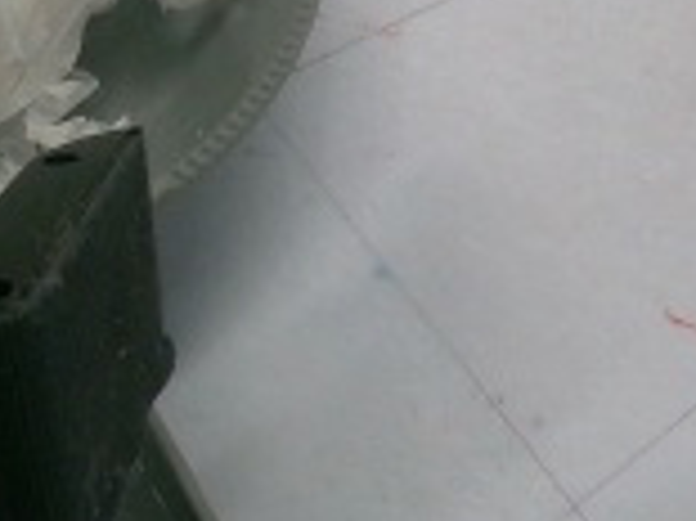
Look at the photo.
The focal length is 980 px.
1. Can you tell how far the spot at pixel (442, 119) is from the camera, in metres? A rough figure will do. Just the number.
0.18
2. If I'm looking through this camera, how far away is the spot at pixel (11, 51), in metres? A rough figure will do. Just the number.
0.15
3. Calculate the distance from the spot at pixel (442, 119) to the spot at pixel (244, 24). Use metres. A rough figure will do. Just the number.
0.04
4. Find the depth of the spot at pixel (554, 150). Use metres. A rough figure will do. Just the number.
0.18
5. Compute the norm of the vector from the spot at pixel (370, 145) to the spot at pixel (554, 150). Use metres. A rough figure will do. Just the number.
0.04
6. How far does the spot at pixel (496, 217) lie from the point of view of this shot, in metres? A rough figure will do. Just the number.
0.17
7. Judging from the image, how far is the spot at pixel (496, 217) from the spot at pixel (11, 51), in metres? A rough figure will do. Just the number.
0.08
